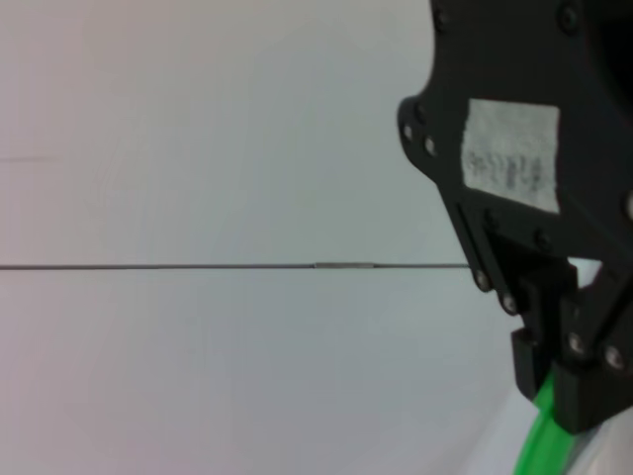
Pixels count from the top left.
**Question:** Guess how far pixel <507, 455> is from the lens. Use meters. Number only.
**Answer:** 0.43

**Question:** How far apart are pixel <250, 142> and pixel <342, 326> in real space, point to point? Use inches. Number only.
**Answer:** 6

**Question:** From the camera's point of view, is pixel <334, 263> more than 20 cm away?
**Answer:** Yep.

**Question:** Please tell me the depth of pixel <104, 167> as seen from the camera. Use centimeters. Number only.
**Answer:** 47

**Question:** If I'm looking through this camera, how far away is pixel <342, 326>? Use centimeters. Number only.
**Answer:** 45

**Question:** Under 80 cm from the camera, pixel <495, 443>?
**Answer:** Yep.

